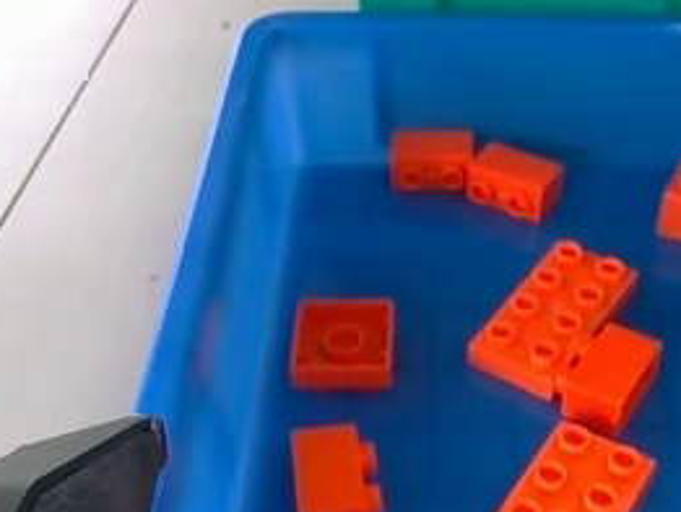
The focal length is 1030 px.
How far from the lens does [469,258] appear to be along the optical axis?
1.117 ft

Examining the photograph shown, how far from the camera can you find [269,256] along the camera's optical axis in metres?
0.335

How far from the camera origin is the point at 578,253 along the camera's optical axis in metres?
0.323

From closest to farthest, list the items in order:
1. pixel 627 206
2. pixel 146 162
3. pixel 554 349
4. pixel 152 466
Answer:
pixel 152 466
pixel 554 349
pixel 627 206
pixel 146 162

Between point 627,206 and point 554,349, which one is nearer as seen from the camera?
point 554,349

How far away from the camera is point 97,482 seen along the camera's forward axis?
8.5 centimetres

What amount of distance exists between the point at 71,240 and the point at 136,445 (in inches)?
11.25

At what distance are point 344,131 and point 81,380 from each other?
13.2 centimetres

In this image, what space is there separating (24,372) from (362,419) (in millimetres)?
110

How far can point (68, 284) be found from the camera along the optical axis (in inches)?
13.92

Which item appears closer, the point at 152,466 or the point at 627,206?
the point at 152,466

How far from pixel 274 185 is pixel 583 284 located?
0.361 feet

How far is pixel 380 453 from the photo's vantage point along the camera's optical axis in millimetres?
282

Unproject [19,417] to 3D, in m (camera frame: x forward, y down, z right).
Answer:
(0.310, 0.049, -0.096)

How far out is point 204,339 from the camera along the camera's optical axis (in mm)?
262

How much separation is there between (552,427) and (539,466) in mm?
25

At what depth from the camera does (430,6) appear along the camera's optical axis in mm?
372

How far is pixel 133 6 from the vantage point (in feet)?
1.665

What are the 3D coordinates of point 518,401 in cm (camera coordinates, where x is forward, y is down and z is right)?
(29.3, 4.3, 5.2)

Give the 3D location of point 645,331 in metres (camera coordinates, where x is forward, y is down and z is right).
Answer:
(0.312, 0.024, 0.096)

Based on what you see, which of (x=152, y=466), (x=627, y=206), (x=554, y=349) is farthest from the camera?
(x=627, y=206)

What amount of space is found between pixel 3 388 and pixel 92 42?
0.688 feet
